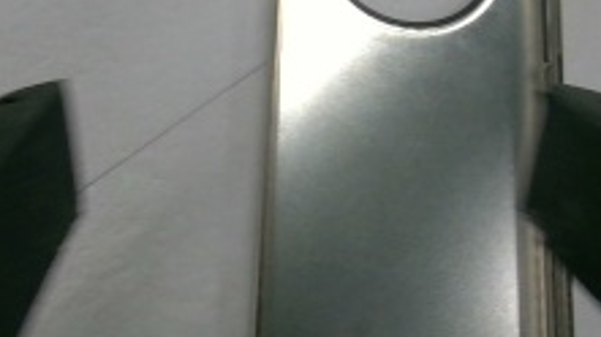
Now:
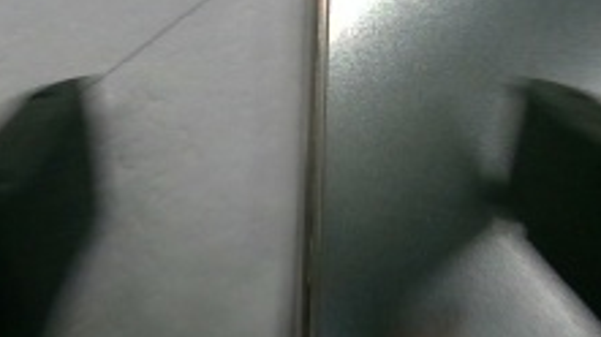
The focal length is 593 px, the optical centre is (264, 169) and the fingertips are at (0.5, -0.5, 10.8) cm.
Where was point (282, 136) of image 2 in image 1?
[244, 206]
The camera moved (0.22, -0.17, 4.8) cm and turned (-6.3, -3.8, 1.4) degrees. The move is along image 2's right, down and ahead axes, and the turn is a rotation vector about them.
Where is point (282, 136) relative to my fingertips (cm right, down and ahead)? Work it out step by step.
Match in image 1: (244, 206)
Lens distortion: small
Without the rotation = (244, 206) rotated by (6.3, 3.8, -1.4) degrees = (283, 141)
Disparity in y = 141 - 136 = 5 px, too small to triangulate
Depth: about 10.5 cm
Right of the camera = (x - centre x) * depth / focal length = (282 - 264) * 10.5 / 593 = 0.3 cm
Down from the camera = (y - centre y) * depth / focal length = (136 - 169) * 10.5 / 593 = -0.6 cm
From the fingertips = (right, down, depth) - fingertips = (0.3, -0.6, 10.5) - (0.5, -0.5, 10.8) = (-0.2, -0.1, -0.3) cm
Between the fingers? yes
